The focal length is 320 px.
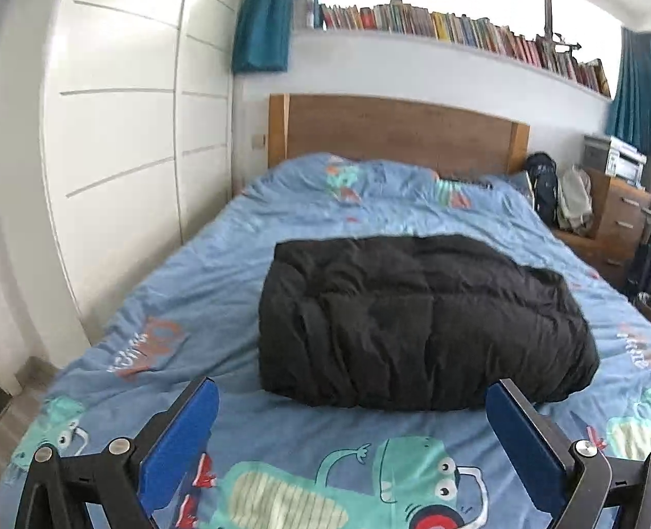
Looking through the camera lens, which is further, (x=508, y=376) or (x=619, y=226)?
(x=619, y=226)

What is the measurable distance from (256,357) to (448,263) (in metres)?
0.350

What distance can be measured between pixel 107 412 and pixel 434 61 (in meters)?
2.073

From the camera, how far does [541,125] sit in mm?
1533

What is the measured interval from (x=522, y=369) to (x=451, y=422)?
121 millimetres

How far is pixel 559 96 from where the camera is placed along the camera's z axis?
1.422m

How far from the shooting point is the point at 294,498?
28.6 cm

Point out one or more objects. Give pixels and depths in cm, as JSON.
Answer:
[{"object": "wooden headboard", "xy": [397, 132], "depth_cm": 168.8}, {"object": "wooden dresser", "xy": [618, 215], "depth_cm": 130.1}, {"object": "blue cartoon-print bed", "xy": [295, 492], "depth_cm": 29.2}, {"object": "black puffy garment", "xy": [418, 317], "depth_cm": 39.5}]

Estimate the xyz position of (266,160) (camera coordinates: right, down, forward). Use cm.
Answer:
(-37.6, -66.0, 191.1)

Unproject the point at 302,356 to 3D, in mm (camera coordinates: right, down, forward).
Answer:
(-29, 114, 383)

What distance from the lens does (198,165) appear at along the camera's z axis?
4.884 feet

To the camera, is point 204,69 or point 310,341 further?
point 204,69

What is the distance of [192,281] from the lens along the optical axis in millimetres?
698

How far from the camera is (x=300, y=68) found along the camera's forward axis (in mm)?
1652

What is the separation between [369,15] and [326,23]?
26.5 centimetres

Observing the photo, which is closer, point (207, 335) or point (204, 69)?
point (207, 335)

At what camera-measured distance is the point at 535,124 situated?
5.048 ft

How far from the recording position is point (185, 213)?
141.1 cm
